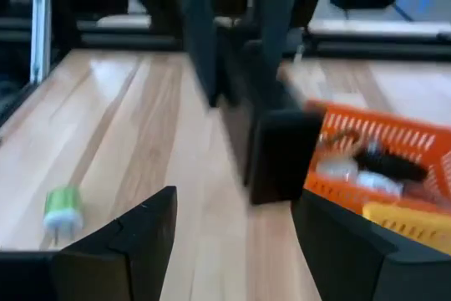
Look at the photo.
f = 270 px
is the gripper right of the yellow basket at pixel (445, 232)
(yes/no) No
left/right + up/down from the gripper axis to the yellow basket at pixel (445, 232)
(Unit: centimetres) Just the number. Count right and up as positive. [16.6, -7.2]
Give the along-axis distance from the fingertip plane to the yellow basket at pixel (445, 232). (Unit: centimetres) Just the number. 7.3
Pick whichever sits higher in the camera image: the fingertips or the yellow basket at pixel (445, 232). The fingertips
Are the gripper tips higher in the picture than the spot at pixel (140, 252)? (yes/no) Yes
